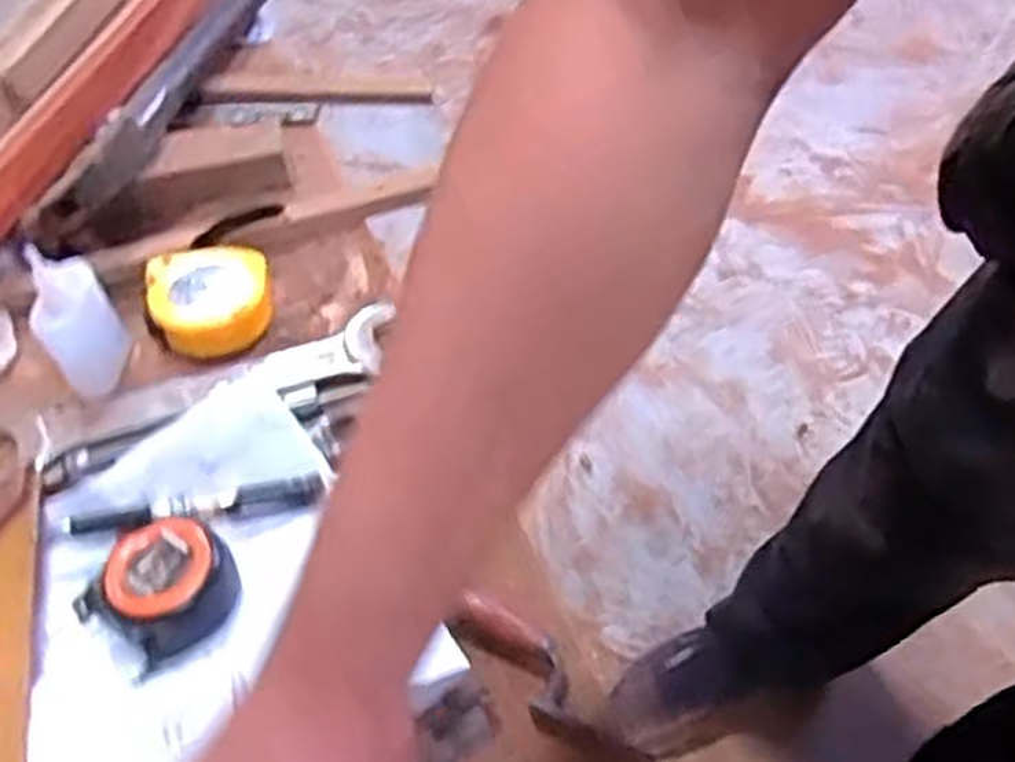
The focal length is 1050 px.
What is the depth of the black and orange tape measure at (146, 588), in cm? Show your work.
Endpoints: (84, 623), (191, 517)
Physical size ~ 7.3 cm
Size in pixels = sqrt((191 - 84)**2 + (623 - 517)**2) = 151 px
Depth = focal length * physical size / size in pixels = 1050 * 7.3 / 151 = 50.8 cm
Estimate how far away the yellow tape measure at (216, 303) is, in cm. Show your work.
Endpoints: (145, 303), (272, 303)
Physical size ~ 7.5 cm
Size in pixels = 272 - 145 = 127 px
Depth = focal length * physical size / size in pixels = 1050 * 7.5 / 127 = 62.0 cm
